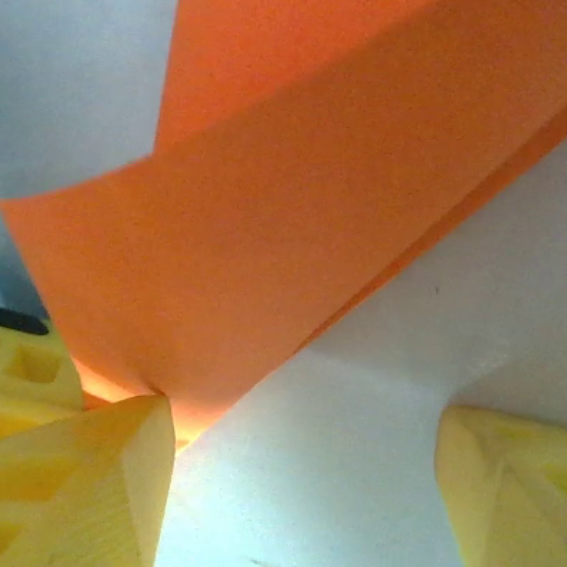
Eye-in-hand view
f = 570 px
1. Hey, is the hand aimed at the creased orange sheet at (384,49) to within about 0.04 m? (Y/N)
N
